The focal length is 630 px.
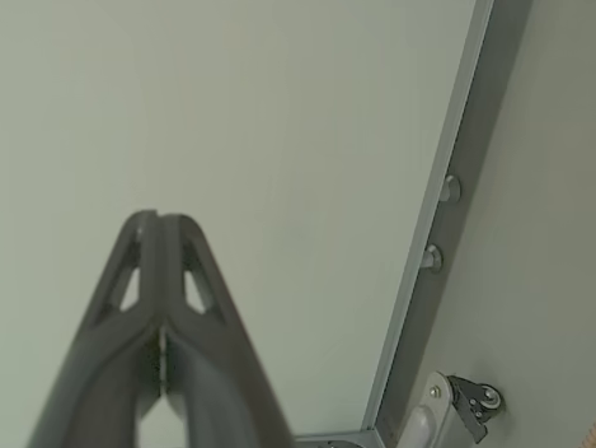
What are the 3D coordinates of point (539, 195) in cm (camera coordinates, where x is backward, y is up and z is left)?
(-74.6, 3.2, -25.1)

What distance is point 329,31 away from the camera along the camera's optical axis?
655 millimetres

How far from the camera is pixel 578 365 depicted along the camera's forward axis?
71.2 centimetres

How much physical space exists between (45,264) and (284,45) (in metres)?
0.367

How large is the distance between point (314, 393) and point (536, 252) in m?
0.364

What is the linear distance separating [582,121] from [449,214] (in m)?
0.251

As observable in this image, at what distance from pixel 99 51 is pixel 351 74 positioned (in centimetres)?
26.9

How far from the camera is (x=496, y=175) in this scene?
81.2 cm

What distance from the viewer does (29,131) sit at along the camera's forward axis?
0.608 meters

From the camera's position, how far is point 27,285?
702 millimetres

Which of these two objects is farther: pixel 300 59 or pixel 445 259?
pixel 445 259

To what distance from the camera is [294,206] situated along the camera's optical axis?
76.0 centimetres

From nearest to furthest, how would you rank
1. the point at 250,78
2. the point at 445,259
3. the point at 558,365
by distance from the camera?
the point at 250,78, the point at 558,365, the point at 445,259

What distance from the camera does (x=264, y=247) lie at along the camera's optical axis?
0.779 meters

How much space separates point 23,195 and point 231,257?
263mm

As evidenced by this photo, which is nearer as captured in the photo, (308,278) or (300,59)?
(300,59)

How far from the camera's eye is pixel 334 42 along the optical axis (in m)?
0.665

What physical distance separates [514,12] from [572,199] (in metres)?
0.215

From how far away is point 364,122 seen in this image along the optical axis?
2.383 ft

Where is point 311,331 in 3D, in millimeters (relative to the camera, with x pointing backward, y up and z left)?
(-876, -143, -15)

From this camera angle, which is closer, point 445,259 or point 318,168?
point 318,168

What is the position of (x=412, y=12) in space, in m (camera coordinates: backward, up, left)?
(-0.673, 0.218, -0.115)

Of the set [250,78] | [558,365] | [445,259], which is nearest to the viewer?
[250,78]
